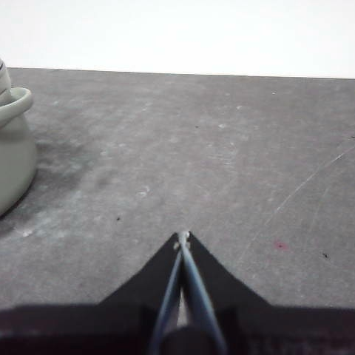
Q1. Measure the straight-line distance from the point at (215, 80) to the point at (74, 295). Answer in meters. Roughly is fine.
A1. 0.57 meters.

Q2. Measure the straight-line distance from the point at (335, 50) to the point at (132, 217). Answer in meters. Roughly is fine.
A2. 0.58 meters.

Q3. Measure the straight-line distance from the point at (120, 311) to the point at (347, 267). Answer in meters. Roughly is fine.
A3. 0.27 meters.

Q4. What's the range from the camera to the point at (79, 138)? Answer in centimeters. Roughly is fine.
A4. 50 centimeters.

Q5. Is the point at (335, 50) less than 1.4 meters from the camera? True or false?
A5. True.

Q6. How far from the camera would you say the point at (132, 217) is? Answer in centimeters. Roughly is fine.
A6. 34 centimeters.

